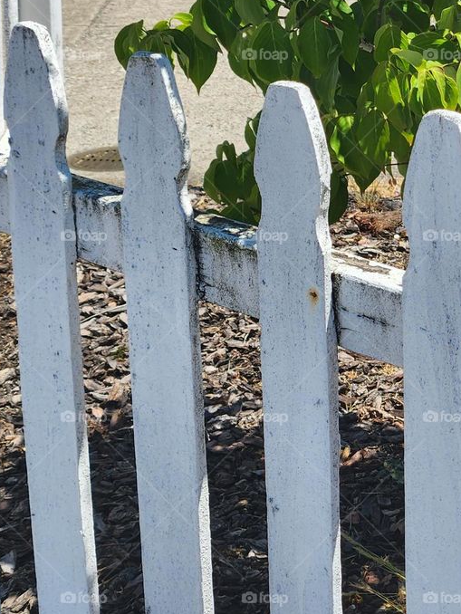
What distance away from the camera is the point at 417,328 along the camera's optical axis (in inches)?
76.5

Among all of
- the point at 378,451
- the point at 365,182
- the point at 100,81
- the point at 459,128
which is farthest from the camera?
the point at 100,81

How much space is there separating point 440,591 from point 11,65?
3.74 feet

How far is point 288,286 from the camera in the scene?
210 centimetres

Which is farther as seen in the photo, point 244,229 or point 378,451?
point 378,451

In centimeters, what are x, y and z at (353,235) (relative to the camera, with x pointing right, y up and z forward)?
(43, 25, 483)

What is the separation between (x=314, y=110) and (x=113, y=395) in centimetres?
226

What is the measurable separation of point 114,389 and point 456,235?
2417 mm

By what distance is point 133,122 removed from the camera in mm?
2239

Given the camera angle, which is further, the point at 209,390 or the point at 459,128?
the point at 209,390

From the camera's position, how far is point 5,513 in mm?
3730

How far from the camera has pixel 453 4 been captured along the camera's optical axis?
236 centimetres

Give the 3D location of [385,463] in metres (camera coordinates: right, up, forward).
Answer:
(0.41, -0.42, 3.68)

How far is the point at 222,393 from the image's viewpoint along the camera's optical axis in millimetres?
4072

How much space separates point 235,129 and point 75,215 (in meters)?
3.79

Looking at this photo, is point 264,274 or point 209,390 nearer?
point 264,274

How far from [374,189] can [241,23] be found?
8.64 ft

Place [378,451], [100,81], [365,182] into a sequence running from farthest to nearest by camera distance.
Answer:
1. [100,81]
2. [378,451]
3. [365,182]

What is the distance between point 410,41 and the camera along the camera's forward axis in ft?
7.33

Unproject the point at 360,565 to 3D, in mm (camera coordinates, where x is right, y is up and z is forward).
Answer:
(316, -630, 3362)

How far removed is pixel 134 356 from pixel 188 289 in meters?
0.19

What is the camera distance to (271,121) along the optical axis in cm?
203

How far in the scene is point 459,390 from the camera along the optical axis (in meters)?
1.92
